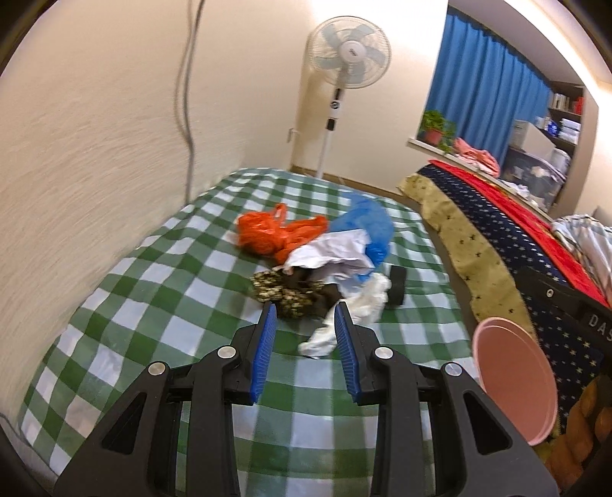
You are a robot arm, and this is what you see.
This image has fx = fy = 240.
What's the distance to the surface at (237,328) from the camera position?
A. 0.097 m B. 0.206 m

B

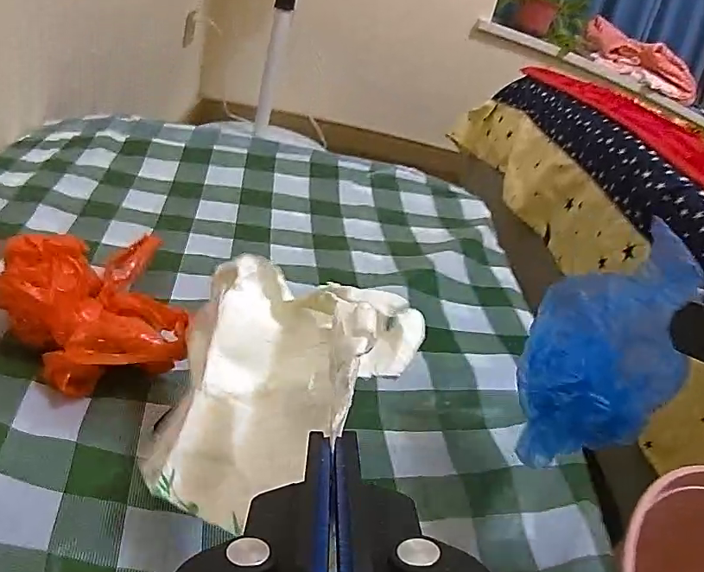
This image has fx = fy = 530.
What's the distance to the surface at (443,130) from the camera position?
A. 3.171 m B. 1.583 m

B

